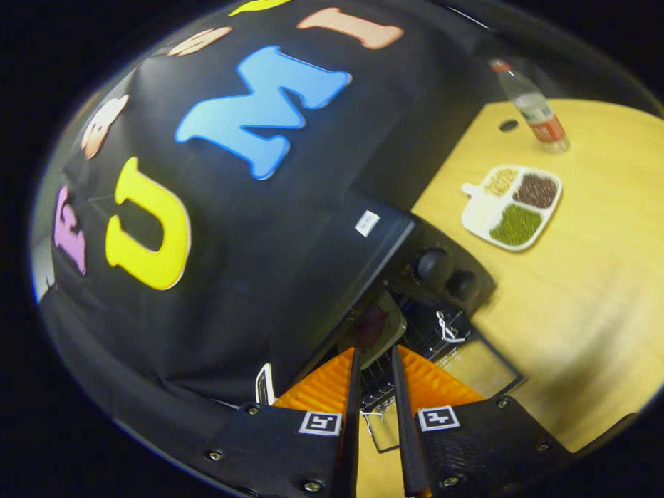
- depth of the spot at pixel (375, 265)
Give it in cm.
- 20.7 cm
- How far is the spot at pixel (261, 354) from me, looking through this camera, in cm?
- 56.6 cm
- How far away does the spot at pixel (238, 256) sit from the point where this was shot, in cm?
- 49.9 cm
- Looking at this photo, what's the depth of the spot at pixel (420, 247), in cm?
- 20.0 cm
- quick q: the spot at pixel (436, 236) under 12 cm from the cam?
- no
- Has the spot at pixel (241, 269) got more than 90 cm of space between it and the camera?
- no
